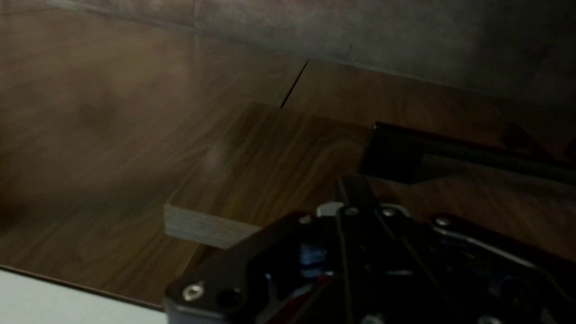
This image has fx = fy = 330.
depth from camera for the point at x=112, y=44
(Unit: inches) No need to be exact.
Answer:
28 in
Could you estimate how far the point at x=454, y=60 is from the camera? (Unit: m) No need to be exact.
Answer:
0.86 m
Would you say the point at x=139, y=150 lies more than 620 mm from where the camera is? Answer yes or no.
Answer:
no
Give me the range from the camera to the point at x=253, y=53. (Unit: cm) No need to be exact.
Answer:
85 cm
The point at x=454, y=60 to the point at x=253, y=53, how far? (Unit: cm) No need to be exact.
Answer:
52 cm
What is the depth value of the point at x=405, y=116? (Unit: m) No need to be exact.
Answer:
0.60 m
